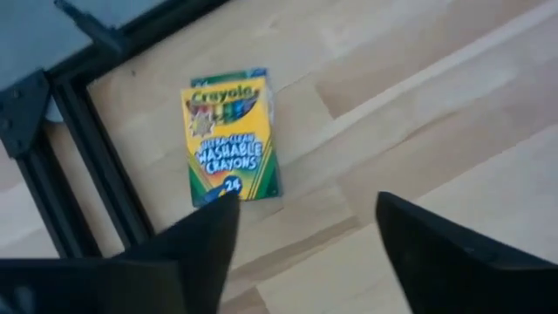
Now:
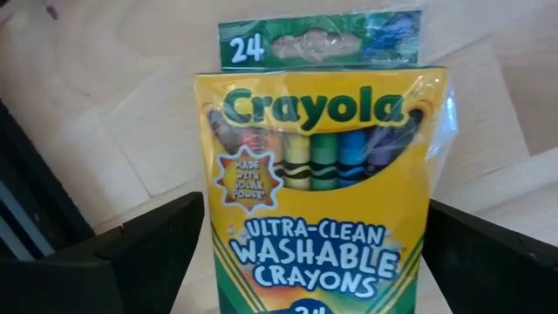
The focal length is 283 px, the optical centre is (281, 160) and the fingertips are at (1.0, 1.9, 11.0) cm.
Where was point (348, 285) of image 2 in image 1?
[245, 163]
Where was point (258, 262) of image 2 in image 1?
[207, 161]
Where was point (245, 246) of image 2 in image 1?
[201, 154]
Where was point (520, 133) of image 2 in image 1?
[327, 111]
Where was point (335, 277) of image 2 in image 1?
[239, 161]
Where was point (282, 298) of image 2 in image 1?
[219, 178]
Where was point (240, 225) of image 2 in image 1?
[199, 145]
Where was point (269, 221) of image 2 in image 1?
[211, 140]
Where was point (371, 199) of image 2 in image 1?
[247, 122]
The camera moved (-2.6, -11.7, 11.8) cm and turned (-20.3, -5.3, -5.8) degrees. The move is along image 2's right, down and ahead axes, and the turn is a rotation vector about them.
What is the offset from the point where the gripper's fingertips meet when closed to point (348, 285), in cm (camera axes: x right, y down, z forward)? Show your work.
Match in image 1: (245, 163)
Lens distortion: small
Without the rotation = (245, 163) rotated by (20.3, 5.3, 5.8) degrees = (275, 57)
Disparity in y = 57 - 285 = -228 px
Pixels from centre = 57 - 160 = -103 px
Depth = (focal length × move down - pixels from centre × move ahead) / disparity = (283 × (-11.7) - (-103) × 11.8) / (-228) = (-3311.1 - (-1215.4)) / (-228) = -2095.7 / (-228) = 9.2 cm
Right of the camera = (x - centre x) × depth / focal length = (348 - 281) × 9.2 / 283 = 2.2 cm
Down from the camera = (y - centre y) × depth / focal length = (285 - 160) × 9.2 / 283 = 4.1 cm
Offset = (right, down, depth) - fingertips = (2.2, 4.1, 9.2) - (1.0, 1.9, 11.0) = (1.2, 2.2, -1.8) cm
Between the fingers? maybe
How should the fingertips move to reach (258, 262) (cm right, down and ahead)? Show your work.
Match in image 1: (207, 161)
Lens distortion: small
Without the rotation = (207, 161) rotated by (20.3, 5.3, 5.8) degrees = (236, 51)
Disparity in y = 51 - 262 = -211 px
Pixels from centre = 51 - 160 = -109 px
Depth = (focal length × move down - pixels from centre × move ahead) / disparity = (283 × (-11.7) - (-109) × 11.8) / (-211) = (-3311.1 - (-1286.2)) / (-211) = -2024.9 / (-211) = 9.6 cm
Right of the camera = (x - centre x) × depth / focal length = (258 - 281) × 9.6 / 283 = -0.8 cm
Down from the camera = (y - centre y) × depth / focal length = (262 - 160) × 9.6 / 283 = 3.5 cm
Offset = (right, down, depth) - fingertips = (-0.8, 3.5, 9.6) - (1.0, 1.9, 11.0) = (-1.8, 1.6, -1.4) cm
Between the fingers? yes
